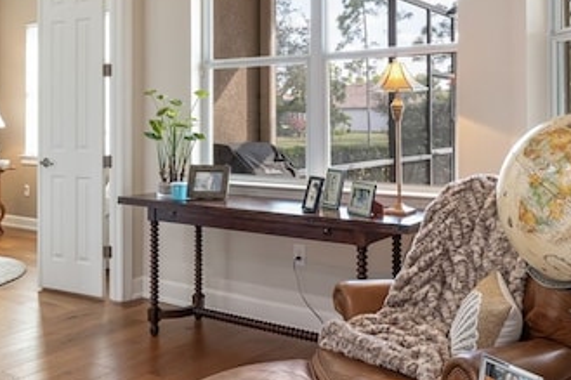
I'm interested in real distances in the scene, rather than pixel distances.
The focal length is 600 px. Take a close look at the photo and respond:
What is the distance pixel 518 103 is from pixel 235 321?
1.90 m

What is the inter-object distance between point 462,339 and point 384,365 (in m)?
0.26

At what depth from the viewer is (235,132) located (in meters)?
3.93

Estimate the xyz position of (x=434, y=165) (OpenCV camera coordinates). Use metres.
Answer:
(0.78, -0.13, 3.17)

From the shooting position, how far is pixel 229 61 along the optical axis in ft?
12.6

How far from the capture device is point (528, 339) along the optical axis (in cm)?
194

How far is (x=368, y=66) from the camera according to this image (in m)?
3.34

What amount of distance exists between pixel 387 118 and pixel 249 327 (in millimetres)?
1372

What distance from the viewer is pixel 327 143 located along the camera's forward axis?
11.6ft

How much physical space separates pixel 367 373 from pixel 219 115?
2.40 m

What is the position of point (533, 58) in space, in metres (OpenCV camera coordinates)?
(1.10, -0.59, 2.62)

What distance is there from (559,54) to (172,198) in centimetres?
219

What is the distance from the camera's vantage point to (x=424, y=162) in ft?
10.5

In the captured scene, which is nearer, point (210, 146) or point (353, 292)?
point (353, 292)

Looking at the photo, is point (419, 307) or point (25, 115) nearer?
point (419, 307)

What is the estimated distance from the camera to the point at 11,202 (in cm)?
682

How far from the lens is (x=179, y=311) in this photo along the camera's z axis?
11.8ft

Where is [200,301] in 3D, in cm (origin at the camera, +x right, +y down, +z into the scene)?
(-51, 65, 373)

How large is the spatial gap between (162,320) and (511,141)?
7.41 feet

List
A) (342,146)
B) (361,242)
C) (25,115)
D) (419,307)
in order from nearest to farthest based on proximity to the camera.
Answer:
(419,307), (361,242), (342,146), (25,115)

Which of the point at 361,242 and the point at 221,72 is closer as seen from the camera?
the point at 361,242

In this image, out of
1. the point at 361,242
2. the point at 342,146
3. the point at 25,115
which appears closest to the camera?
the point at 361,242

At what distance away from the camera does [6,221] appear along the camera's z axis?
688cm
